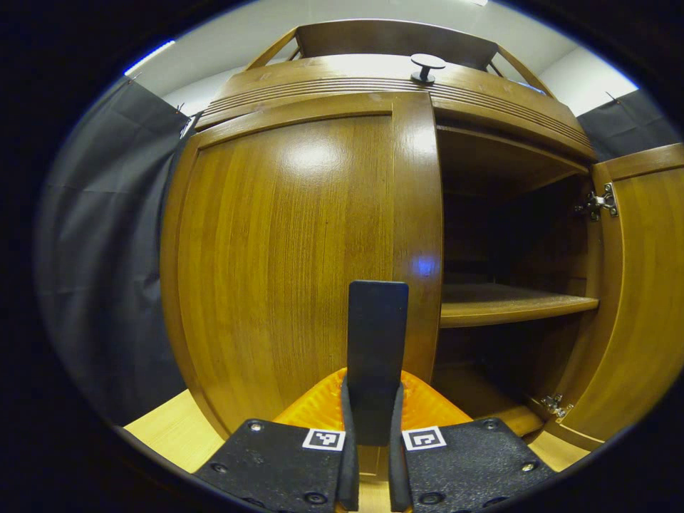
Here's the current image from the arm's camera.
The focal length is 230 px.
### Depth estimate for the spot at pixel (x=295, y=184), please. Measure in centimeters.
15.1 centimeters.

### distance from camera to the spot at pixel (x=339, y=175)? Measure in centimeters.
14.3 centimeters.

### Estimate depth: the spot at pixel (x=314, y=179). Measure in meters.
0.147 meters.

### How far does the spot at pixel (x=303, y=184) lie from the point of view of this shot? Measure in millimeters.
149 millimeters.

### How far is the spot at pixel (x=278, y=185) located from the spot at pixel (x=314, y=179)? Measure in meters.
0.028 meters.

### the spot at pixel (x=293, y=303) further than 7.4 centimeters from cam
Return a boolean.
True

